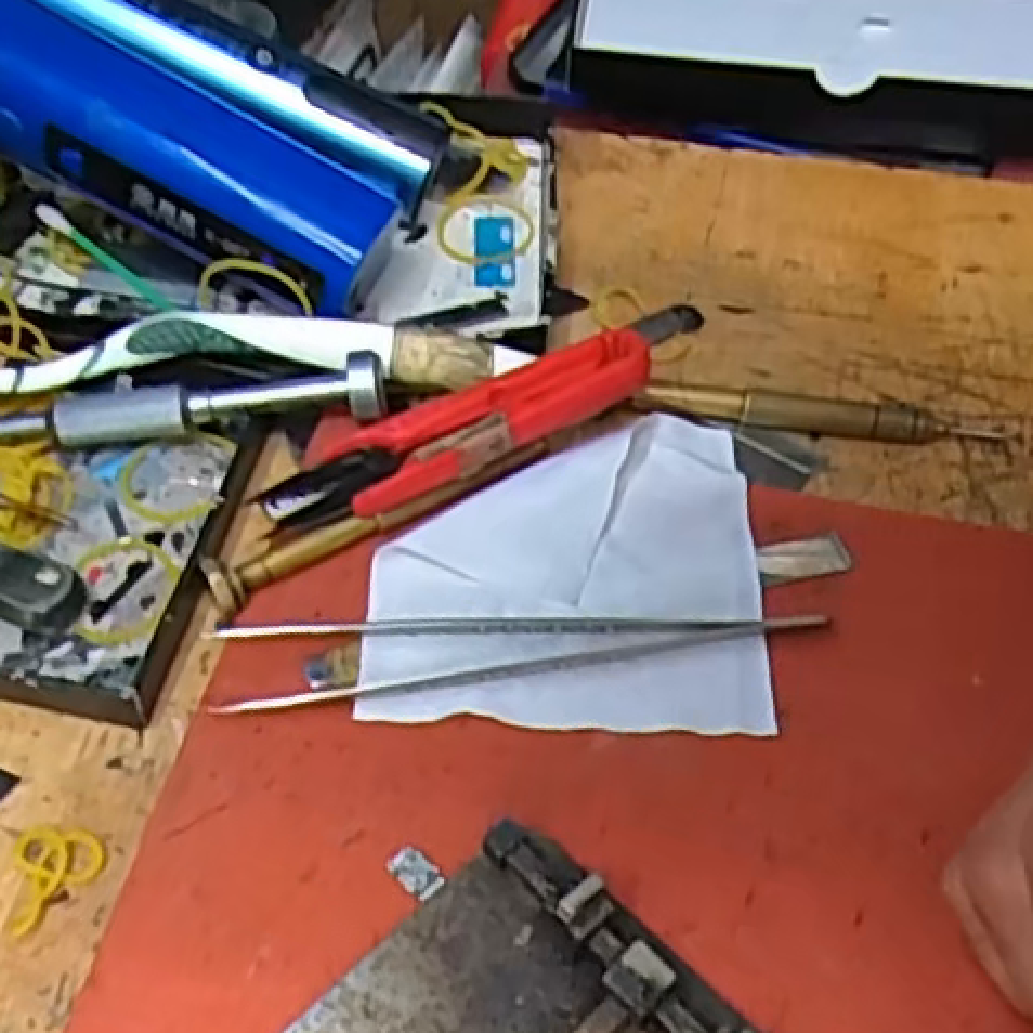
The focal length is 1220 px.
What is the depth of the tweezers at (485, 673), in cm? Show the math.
Edges: (212, 708), (817, 615)
Actual size parallel to the image plane: about 13.4 cm
Size in pixels = sqrt((817 - 212)^2 + (708 - 615)^2) = 612 px
Distance from the camera = focal length * actual size / size in pixels = 1220 * 13.4 / 612 = 26.7 cm
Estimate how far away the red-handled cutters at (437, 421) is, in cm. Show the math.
Edges: (269, 516), (647, 346)
Actual size parallel to the image plane: about 10.1 cm
Size in pixels = sqrt((647 - 269)^2 + (516 - 346)^2) = 414 px
Distance from the camera = focal length * actual size / size in pixels = 1220 * 10.1 / 414 = 29.8 cm
